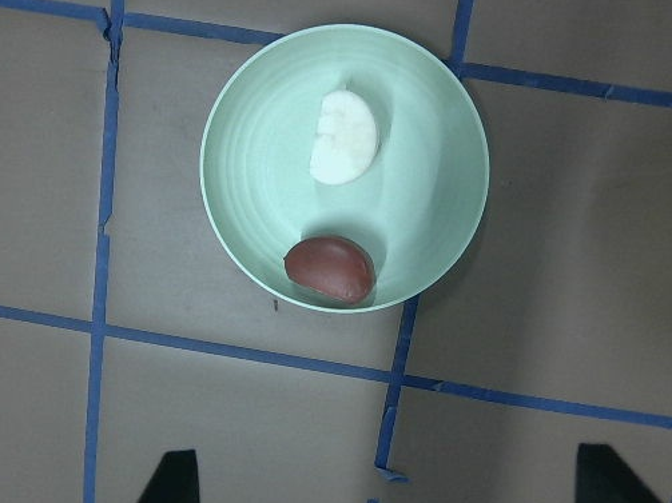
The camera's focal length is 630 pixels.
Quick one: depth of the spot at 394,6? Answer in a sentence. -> Along the camera's viewing axis, the spot at 394,6 is 0.414 metres out.
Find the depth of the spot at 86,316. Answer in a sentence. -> The distance from the camera to the spot at 86,316 is 0.512 metres.
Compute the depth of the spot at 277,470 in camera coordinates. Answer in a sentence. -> The scene depth at the spot at 277,470 is 0.540 metres.
